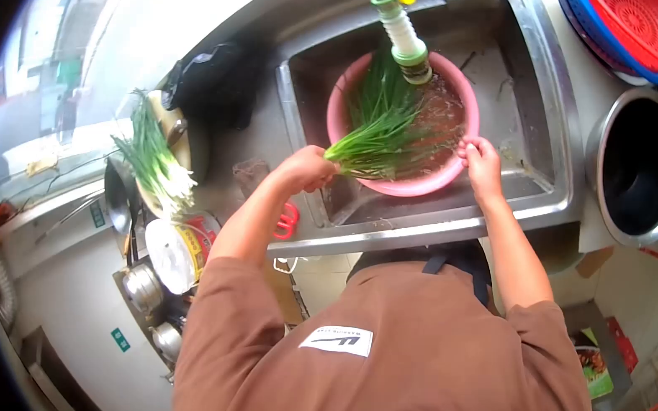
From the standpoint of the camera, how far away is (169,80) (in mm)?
461

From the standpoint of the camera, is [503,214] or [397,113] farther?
[397,113]

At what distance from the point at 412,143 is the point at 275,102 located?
1.083ft

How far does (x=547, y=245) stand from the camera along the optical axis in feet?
1.679

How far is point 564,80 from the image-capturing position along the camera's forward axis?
28.7cm

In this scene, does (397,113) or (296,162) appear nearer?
(296,162)

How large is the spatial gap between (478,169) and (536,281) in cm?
21.1

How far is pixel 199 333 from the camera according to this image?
0.736 feet

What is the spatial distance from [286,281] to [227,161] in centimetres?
126.9

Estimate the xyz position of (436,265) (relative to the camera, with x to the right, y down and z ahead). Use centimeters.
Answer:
(22.0, 12.7, 49.2)

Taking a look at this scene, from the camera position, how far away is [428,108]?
53.1cm

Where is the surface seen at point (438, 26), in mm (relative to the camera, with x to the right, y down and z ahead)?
(273, -483, 523)

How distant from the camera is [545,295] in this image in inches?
10.93

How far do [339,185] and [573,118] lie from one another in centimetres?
57.9

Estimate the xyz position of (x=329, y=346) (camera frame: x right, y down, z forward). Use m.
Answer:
(-0.003, 0.142, 0.235)

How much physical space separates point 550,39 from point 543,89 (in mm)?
114

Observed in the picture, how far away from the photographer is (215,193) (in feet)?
2.504

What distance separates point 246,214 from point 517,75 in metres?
0.651

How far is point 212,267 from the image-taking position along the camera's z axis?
0.323 m

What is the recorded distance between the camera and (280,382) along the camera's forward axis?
186 mm
